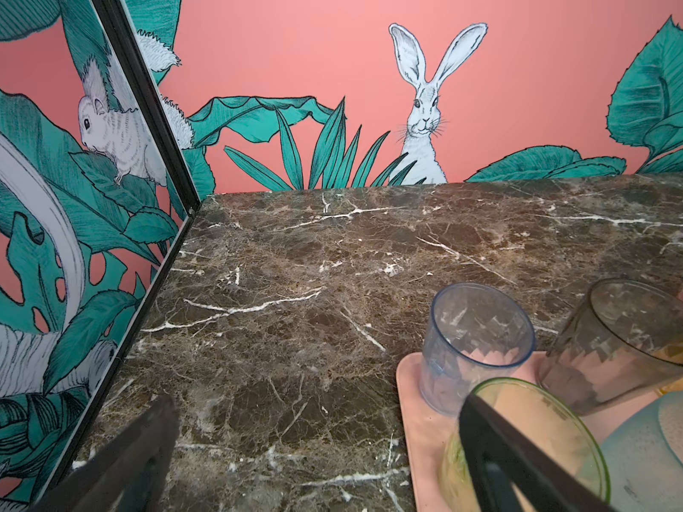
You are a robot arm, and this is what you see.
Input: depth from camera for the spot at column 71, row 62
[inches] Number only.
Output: 14.5
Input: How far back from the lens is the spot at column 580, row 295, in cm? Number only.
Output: 46.8
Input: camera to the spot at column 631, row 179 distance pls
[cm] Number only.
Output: 67.1
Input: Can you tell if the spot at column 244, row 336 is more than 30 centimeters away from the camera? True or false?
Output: True.
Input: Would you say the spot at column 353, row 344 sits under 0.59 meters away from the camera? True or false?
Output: True.
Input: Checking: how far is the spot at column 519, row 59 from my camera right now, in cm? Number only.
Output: 54.2
